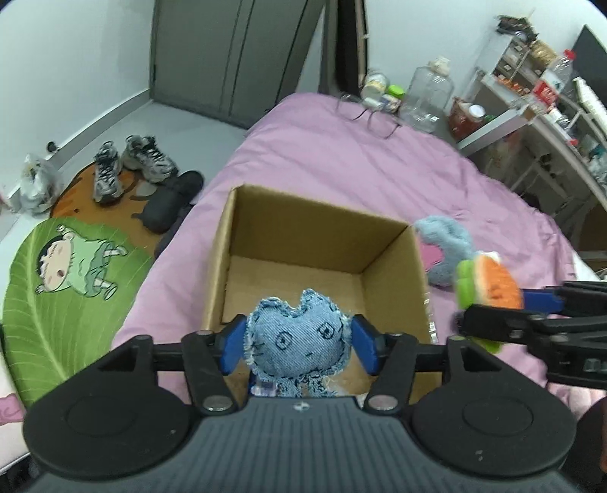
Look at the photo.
Is the blue denim heart-shaped toy at 297,341 less than 30 cm from the camera? Write 1 for yes and 0 for no. 1
Is the open cardboard box at 323,224 less than 10 cm from the camera? Write 1 for yes and 0 for no. 0
Is the green cartoon mat at 68,289 less than 39 cm from the camera? Write 1 for yes and 0 for no. 0
Is the burger at 489,283 less than 20 cm from the camera? Write 1 for yes and 0 for no. 1
Is point 105,242 less than 40 cm from the camera? Write 1 for yes and 0 for no. 0
Is point 180,41 less than 200 cm from the camera? Write 1 for yes and 0 for no. 1
For this photo, is point 415,293 or point 206,394 closer to the camera? Point 206,394
Is distance camera to point 68,185 smaller than 55 cm? Write 1 for yes and 0 for no. 0
